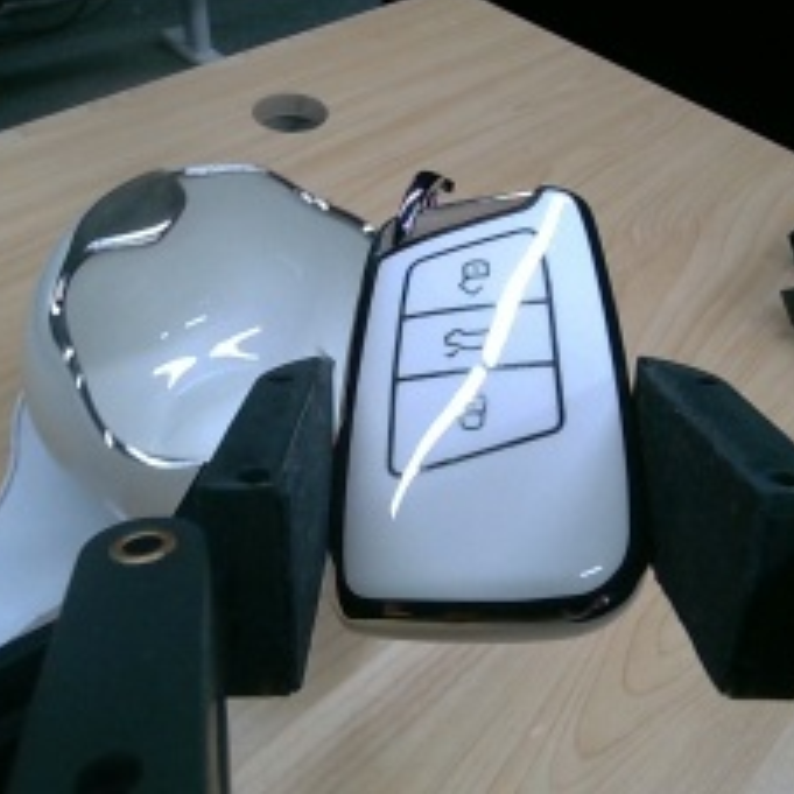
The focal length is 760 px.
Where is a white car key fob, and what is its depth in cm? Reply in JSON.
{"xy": [487, 543], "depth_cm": 9.4}
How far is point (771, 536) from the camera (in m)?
0.070
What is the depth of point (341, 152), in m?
0.477
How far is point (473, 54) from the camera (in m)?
0.582
